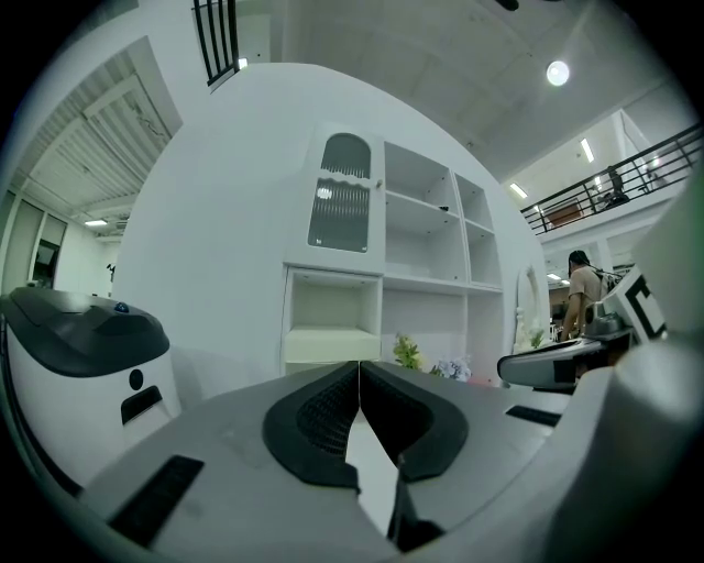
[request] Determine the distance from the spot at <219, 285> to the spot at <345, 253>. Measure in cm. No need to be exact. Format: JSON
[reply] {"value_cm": 55}
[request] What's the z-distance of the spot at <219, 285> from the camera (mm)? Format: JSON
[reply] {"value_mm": 571}
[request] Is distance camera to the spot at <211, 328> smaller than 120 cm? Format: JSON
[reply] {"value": true}
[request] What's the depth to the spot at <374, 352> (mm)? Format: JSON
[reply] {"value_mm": 393}
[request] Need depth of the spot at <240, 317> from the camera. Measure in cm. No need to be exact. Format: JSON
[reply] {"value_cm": 58}
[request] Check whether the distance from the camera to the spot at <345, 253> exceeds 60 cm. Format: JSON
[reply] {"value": false}
